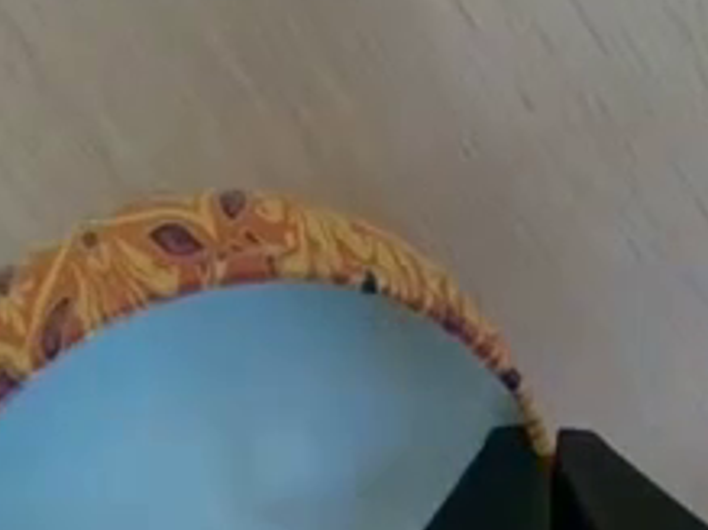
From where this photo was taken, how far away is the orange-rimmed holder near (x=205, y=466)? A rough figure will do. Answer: 0.12m
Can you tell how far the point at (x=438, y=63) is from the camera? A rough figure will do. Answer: 0.12m
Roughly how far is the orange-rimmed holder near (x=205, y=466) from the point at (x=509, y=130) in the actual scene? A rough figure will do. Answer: 0.05m
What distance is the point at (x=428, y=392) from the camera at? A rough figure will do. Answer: 0.12m
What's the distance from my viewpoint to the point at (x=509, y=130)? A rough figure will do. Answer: 0.12m
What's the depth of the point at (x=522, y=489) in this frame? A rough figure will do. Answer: 0.09m
